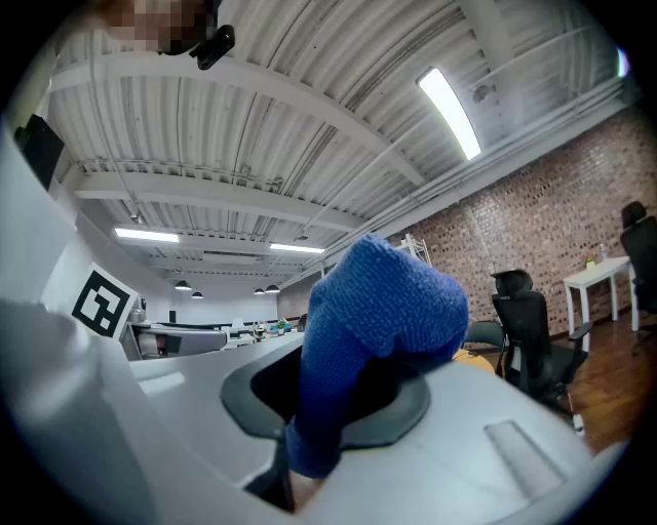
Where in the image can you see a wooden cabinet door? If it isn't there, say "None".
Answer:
None
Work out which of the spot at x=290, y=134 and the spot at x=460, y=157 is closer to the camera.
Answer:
That would be the spot at x=290, y=134.
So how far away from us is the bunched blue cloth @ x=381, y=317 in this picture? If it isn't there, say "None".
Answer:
That's 0.06 meters.
